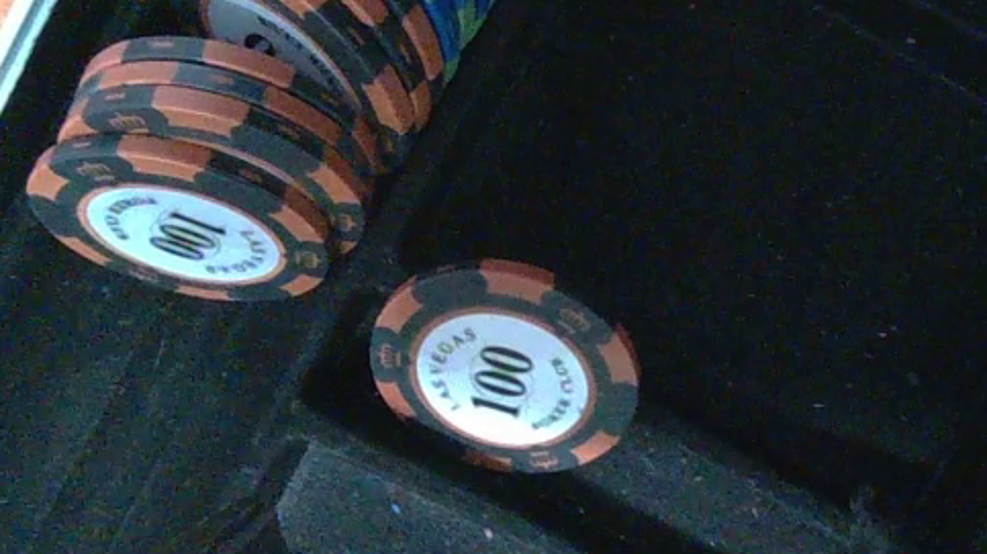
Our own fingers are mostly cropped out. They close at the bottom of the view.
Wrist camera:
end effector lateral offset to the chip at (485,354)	0.5 in left
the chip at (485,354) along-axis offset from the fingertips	0.9 in
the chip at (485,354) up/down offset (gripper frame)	0.4 in up
